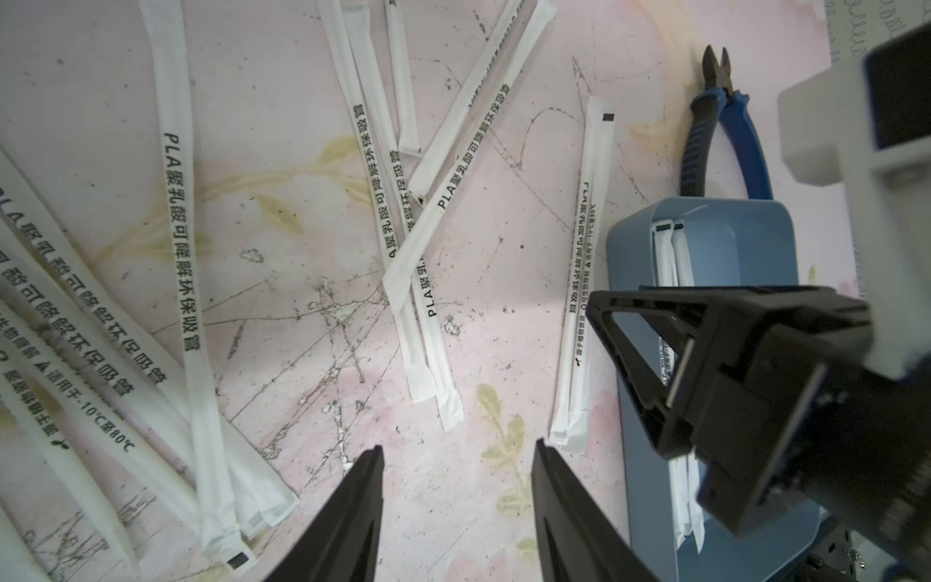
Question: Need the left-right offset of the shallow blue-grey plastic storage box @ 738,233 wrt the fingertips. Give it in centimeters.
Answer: 26.9 right

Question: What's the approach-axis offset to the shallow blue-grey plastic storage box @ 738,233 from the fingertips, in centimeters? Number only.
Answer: 23.9

